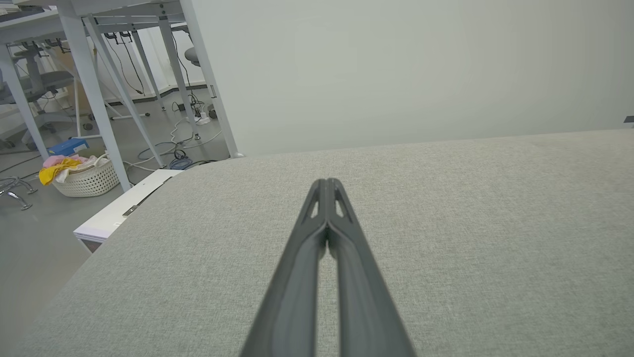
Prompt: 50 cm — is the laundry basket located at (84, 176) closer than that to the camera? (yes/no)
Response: no

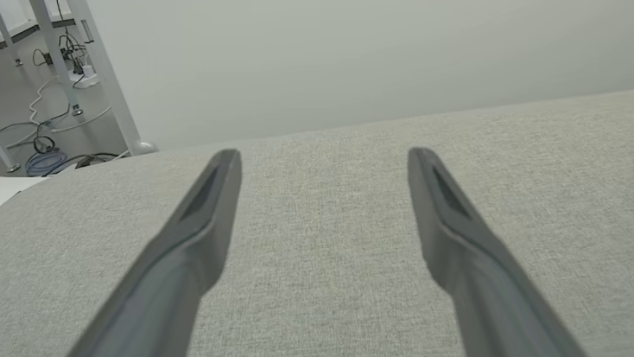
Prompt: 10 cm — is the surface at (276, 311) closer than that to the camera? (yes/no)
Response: no

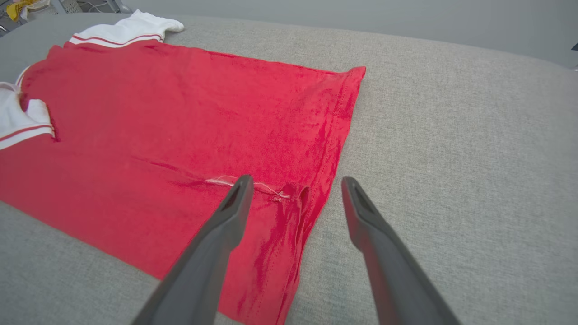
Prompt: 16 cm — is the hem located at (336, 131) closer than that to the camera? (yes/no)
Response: no

